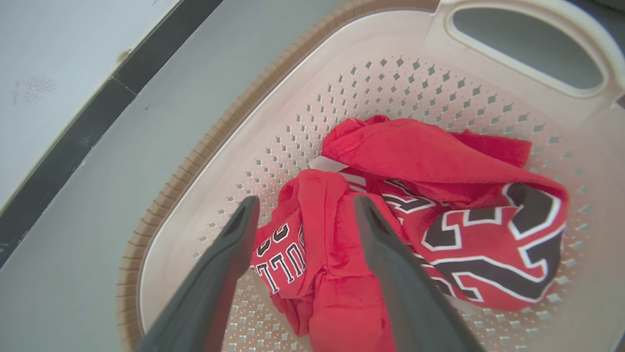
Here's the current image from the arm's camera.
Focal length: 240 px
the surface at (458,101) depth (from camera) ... 18.3 centimetres
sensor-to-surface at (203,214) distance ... 19.2 centimetres
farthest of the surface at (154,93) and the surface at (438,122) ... The surface at (154,93)
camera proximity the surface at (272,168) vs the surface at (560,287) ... The surface at (560,287)
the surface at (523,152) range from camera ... 16.3 centimetres
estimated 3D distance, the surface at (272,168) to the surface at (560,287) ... 21.5 centimetres
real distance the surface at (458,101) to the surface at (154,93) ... 43.8 centimetres
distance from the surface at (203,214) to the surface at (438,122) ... 21.3 centimetres
